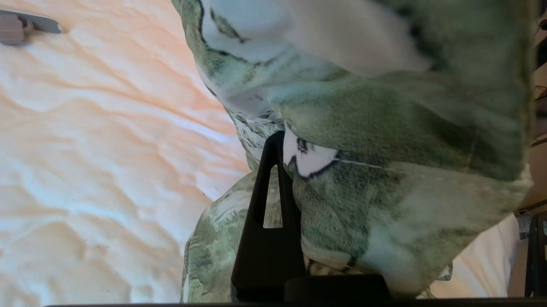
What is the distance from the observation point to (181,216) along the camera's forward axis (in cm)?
33.4

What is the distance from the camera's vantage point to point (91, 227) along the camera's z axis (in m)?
0.302

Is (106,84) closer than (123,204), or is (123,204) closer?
(123,204)

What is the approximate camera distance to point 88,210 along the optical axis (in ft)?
1.013

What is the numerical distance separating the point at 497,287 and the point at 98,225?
1.720 feet

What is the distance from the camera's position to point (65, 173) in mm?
322

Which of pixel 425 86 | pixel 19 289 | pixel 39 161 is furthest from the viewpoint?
pixel 39 161

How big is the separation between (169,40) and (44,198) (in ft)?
0.991

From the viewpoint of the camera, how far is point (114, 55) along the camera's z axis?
0.433 metres

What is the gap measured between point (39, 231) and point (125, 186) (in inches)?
3.52

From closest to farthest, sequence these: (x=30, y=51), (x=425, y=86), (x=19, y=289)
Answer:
(x=425, y=86), (x=19, y=289), (x=30, y=51)

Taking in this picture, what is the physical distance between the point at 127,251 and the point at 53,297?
0.070 metres

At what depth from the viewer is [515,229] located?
1.582ft

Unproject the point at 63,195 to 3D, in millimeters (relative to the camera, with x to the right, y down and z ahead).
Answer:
(-230, 46, 310)

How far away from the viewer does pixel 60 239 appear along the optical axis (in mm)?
289

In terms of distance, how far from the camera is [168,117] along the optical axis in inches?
15.66

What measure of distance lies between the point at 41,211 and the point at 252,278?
12.90 inches

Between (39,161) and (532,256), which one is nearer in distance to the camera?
(39,161)

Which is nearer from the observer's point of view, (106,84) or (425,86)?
(425,86)

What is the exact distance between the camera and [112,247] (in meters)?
0.298

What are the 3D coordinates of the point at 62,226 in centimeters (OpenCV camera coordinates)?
(-22.0, 7.6, 29.5)

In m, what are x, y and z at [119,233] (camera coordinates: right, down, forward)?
(-0.166, 0.086, 0.307)
